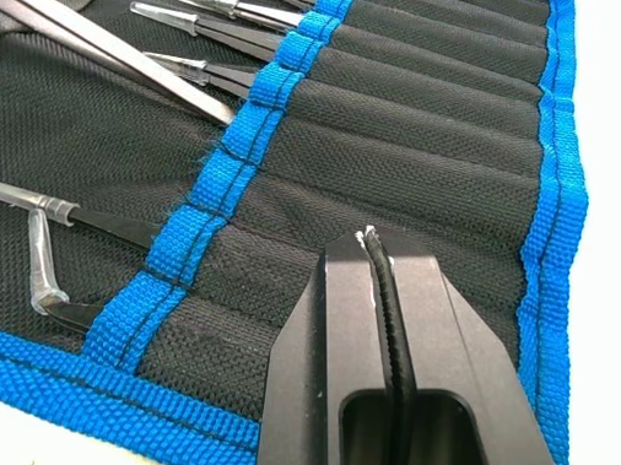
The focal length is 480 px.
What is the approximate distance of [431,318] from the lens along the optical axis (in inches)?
2.63

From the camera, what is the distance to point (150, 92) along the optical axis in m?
0.136

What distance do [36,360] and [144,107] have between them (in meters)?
0.072

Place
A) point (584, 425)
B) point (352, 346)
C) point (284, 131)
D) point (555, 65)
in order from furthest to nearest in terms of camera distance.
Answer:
point (555, 65) → point (284, 131) → point (584, 425) → point (352, 346)

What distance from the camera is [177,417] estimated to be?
8.8 cm

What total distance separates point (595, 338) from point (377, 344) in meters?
0.071

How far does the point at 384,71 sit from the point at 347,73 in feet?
0.040

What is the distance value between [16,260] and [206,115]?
0.060 m

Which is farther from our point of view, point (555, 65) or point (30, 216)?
point (555, 65)

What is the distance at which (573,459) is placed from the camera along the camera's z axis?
91 mm

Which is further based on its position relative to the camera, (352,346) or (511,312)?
(511,312)

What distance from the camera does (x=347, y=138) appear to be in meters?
0.129

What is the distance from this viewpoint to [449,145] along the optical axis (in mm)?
131

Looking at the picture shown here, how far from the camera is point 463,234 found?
4.61 inches

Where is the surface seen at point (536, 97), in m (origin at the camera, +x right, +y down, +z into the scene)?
(0.074, -0.044, 0.152)

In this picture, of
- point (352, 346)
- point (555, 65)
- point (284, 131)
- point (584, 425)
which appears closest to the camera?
point (352, 346)

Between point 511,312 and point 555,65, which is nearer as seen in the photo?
point 511,312

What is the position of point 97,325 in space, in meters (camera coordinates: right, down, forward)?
(-0.042, 0.018, 0.095)

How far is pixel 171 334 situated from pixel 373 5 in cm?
13.9

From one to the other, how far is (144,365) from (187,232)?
0.030 m

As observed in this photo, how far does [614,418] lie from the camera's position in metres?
0.097

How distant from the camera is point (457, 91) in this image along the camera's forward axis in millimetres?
147

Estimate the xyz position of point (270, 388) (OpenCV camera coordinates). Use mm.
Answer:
(-5, 20, 61)
